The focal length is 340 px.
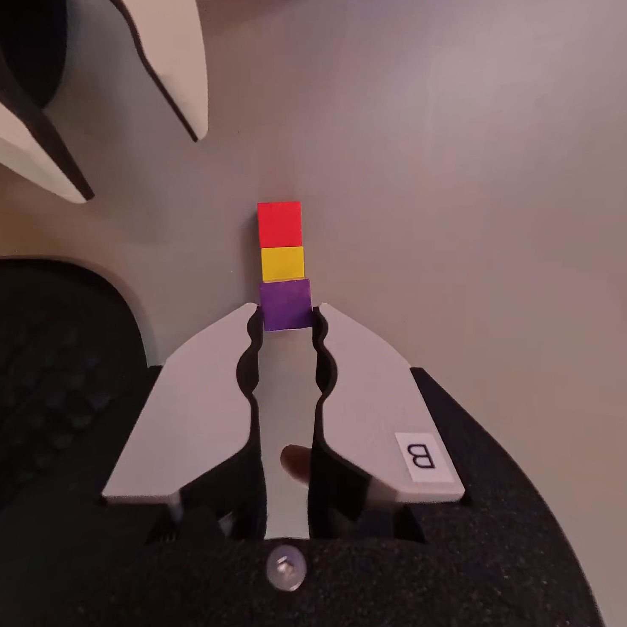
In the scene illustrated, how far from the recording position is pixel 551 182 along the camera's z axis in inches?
7.50

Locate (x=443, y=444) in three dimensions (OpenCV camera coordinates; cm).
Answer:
(2.7, 2.8, 7.4)

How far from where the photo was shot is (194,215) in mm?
176

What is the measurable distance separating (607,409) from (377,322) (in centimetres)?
15.4

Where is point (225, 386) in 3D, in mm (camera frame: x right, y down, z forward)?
(-23, 19, 85)

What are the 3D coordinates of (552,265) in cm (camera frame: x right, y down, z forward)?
(12.9, -2.5, 19.9)

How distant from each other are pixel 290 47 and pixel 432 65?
0.068 m

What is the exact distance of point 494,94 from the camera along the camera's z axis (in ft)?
0.590

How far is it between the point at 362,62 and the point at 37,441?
249mm

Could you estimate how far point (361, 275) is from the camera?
0.622ft

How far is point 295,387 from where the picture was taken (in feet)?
0.647

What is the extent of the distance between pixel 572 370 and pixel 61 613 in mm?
251

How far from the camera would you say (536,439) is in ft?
0.714

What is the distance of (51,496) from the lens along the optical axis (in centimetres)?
5.8

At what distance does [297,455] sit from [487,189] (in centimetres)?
16.9

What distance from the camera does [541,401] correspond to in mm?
213

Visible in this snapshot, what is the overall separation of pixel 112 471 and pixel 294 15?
0.198m

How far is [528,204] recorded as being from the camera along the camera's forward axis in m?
0.191
